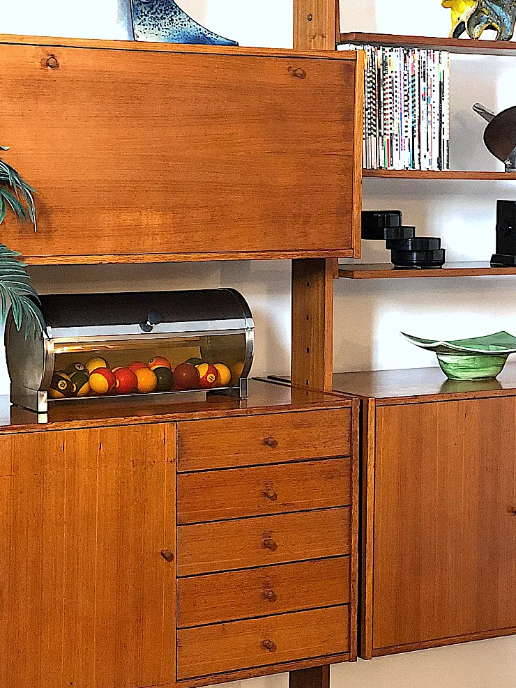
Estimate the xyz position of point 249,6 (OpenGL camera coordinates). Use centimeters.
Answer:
(-2, 75, -299)

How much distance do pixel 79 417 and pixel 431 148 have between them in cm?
98

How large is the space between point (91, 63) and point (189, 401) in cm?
70

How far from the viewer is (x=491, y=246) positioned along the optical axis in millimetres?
3299

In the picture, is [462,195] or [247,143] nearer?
[247,143]

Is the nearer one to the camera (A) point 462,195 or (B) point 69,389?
(B) point 69,389

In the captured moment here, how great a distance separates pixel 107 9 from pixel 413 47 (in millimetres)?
662

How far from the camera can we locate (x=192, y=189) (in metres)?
2.54

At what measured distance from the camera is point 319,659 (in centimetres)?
272

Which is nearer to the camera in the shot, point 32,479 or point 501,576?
point 32,479

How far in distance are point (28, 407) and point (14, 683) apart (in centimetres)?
51

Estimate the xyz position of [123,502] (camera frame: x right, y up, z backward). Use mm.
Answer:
(-251, -297, -2508)

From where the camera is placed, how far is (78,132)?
243 cm

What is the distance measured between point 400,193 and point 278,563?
98cm

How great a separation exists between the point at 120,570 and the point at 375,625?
589mm

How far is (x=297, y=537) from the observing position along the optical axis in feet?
8.79

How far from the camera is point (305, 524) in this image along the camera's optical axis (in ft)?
8.81

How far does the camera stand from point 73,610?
2.48m

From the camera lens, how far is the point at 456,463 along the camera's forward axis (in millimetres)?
2842

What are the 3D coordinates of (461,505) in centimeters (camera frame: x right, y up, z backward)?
(44, -35, -286)

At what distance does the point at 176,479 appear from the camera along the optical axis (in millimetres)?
2551
